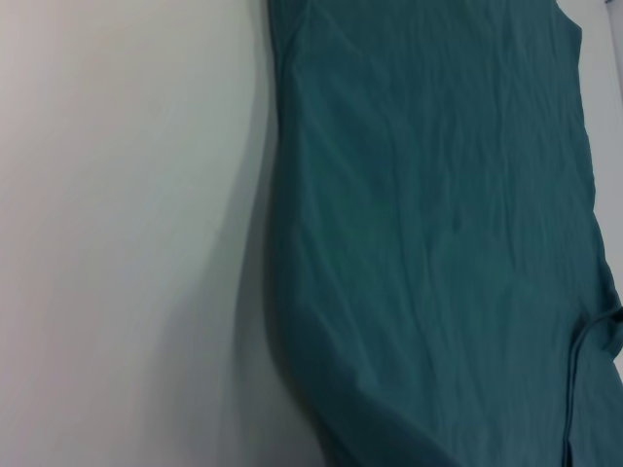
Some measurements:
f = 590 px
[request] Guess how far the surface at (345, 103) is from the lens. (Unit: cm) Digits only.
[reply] 28.0
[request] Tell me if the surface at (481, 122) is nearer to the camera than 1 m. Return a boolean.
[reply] true
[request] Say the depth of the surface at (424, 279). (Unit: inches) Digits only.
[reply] 12.0
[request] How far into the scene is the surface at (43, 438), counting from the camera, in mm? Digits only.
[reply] 144
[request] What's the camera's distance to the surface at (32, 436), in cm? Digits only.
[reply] 14.2
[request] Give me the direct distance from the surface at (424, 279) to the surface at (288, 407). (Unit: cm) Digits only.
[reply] 12.2
